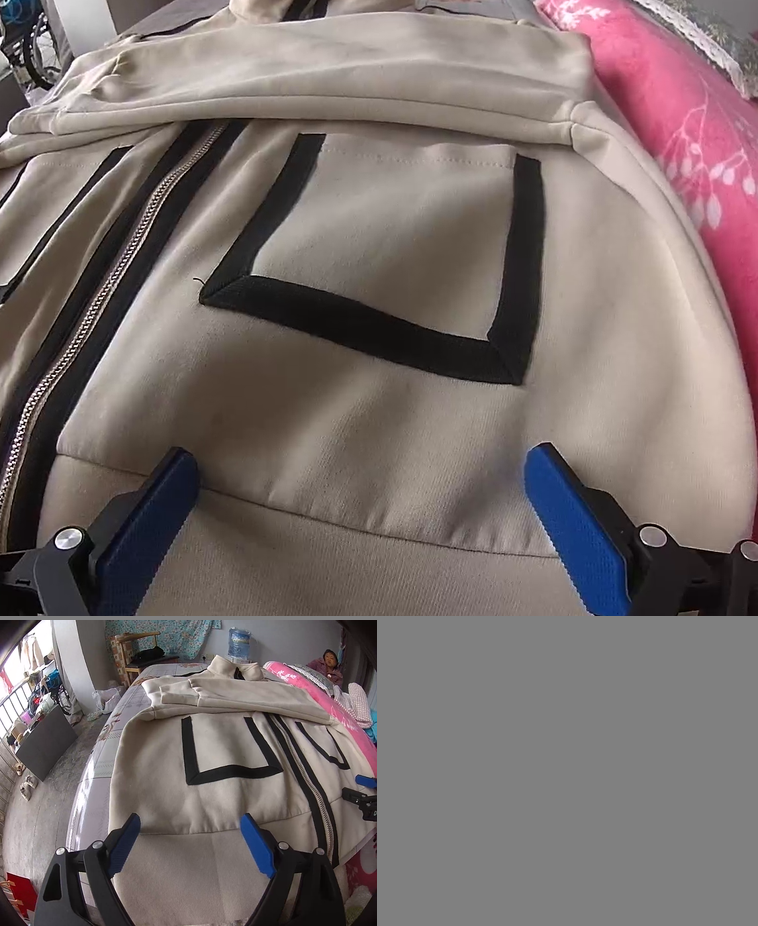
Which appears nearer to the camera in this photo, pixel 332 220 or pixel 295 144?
pixel 332 220

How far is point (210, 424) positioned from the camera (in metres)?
0.106

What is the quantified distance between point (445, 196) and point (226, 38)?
249 mm

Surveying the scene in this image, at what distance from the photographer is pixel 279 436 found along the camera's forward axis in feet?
0.360

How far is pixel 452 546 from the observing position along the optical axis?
0.311ft

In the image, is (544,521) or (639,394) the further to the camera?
(639,394)

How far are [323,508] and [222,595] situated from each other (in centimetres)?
4.0

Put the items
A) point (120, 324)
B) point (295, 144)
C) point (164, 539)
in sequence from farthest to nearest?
point (295, 144) > point (120, 324) > point (164, 539)

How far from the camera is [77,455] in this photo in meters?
0.096

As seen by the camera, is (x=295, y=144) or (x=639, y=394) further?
(x=295, y=144)

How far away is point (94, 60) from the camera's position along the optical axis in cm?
28.4

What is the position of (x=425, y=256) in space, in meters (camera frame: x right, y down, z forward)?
(0.016, -0.018, 0.142)

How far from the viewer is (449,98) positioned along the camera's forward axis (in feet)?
0.589

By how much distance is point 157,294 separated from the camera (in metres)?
0.130

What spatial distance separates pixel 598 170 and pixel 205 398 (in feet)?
0.632

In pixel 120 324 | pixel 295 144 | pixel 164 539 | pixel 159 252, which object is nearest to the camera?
pixel 164 539

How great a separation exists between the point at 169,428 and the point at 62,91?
1.197ft

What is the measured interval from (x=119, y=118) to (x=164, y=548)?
0.791ft

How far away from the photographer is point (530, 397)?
0.119m

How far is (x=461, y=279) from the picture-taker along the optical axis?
14.2 centimetres

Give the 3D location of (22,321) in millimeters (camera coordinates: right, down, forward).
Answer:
(-159, 2, 130)

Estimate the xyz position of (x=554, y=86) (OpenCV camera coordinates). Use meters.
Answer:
(0.096, -0.123, 0.184)

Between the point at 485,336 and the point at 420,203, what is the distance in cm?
5.8
